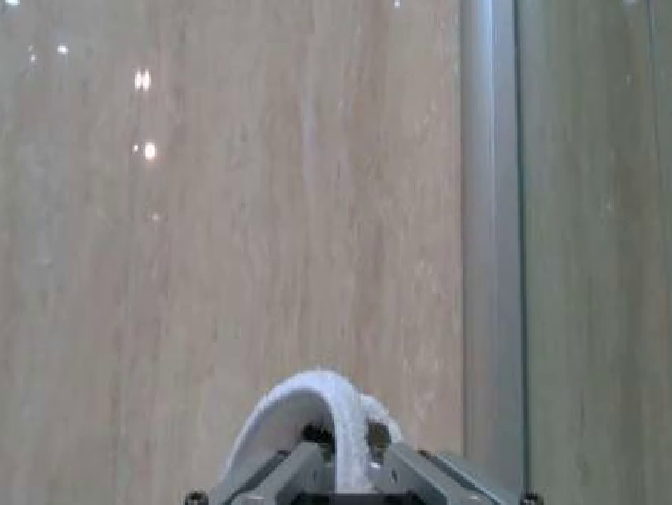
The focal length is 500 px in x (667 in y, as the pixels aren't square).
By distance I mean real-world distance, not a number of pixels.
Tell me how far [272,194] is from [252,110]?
4.9 cm

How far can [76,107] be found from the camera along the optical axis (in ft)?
1.099

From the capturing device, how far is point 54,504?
302 millimetres

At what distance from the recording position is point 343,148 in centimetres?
37.9

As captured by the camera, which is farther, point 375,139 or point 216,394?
point 375,139

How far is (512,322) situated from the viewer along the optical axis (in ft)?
1.111

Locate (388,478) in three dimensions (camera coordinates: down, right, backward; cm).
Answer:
(5.9, 1.8, -17.5)

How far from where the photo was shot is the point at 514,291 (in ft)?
1.122

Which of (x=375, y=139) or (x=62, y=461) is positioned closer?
(x=62, y=461)

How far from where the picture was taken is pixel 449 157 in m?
0.401

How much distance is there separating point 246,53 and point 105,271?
0.506 feet

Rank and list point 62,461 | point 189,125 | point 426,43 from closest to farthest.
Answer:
point 62,461
point 189,125
point 426,43

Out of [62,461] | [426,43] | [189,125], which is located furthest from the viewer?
[426,43]

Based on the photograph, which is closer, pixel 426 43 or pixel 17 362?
pixel 17 362

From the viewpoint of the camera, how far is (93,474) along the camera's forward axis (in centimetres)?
30.9

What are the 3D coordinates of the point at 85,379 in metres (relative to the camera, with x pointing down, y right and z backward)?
(0.061, -0.161, -0.315)

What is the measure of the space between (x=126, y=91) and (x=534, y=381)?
31.5 centimetres

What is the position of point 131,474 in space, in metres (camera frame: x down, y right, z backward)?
(0.108, -0.132, -0.315)

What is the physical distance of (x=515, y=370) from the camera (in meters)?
0.336

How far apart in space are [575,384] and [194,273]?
0.878 feet

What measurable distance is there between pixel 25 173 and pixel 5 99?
0.040m

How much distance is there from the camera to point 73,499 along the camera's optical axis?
0.999 feet
